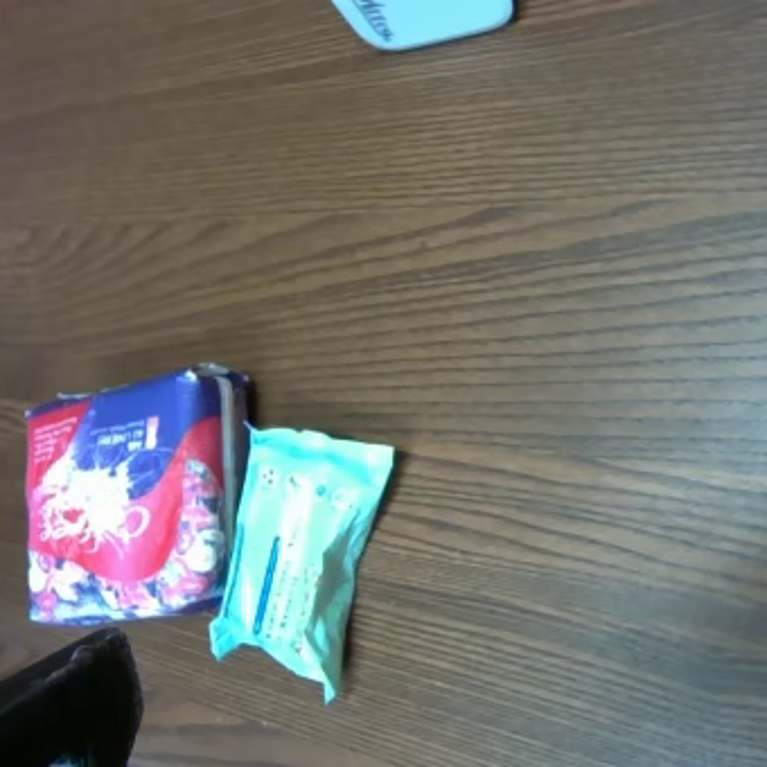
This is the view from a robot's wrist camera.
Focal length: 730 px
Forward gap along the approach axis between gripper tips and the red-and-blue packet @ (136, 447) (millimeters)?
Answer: about 259 mm
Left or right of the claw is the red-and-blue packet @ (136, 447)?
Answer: left
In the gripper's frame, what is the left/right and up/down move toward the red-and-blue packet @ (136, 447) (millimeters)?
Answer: left: 183 mm, down: 106 mm
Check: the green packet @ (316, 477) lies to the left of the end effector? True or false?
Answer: true
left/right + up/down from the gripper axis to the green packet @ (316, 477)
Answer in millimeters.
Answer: left: 87 mm, down: 116 mm
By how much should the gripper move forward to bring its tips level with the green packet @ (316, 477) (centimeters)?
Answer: about 24.7 cm
